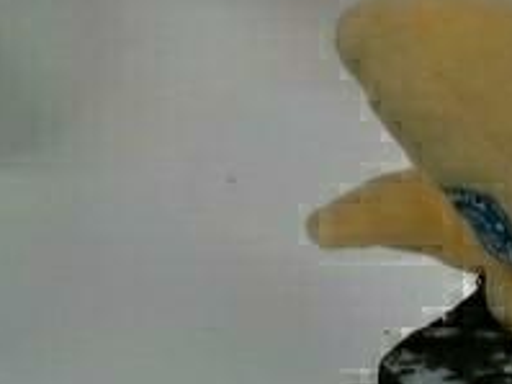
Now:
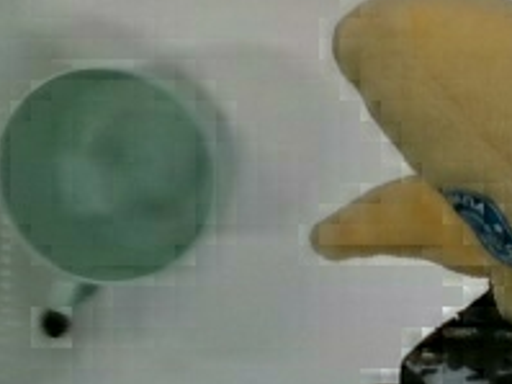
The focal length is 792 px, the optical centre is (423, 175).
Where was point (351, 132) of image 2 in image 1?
hidden
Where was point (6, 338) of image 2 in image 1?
out of view
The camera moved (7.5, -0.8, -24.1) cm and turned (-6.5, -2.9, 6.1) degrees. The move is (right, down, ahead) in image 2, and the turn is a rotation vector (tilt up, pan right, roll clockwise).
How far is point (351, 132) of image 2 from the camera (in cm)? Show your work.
Match in image 1: hidden, so can't triangulate
Depth by eye ≈ 52.8 cm
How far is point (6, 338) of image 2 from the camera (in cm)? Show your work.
Match in image 1: out of view, so can't triangulate
Depth by eye ≈ 53.1 cm
